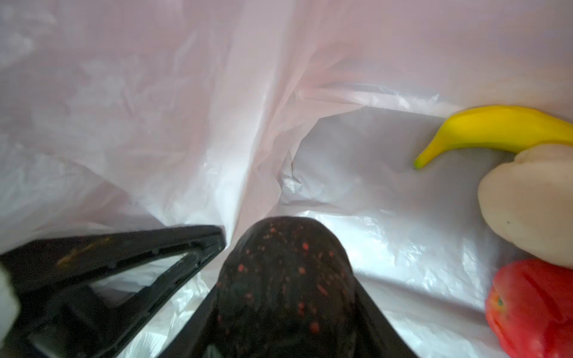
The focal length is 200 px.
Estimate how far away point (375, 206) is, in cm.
21.6
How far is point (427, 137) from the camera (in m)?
0.203
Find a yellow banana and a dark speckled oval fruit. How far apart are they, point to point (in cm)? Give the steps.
Yellow banana: pixel (502, 130), depth: about 17.0 cm
Dark speckled oval fruit: pixel (285, 294), depth: about 6.2 cm
Difference across the image: about 19.8 cm
Depth difference = 17.0 - 6.2 = 10.8 cm
Distance = sqrt(difference across the image^2 + depth difference^2) = sqrt(19.8^2 + 10.8^2) = 22.6 cm
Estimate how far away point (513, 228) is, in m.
0.160
